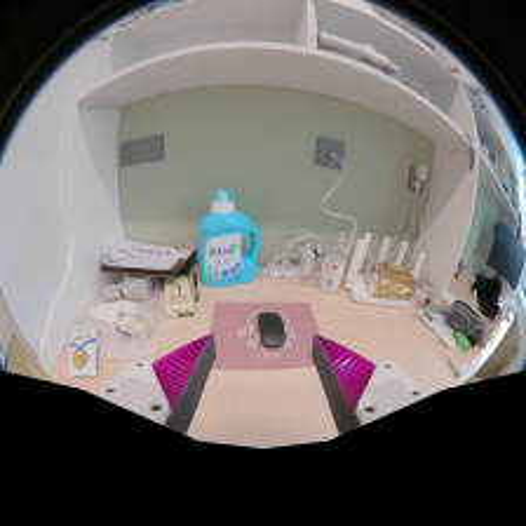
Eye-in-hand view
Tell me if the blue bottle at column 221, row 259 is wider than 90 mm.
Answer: yep
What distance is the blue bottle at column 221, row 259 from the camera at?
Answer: approx. 22.0 in
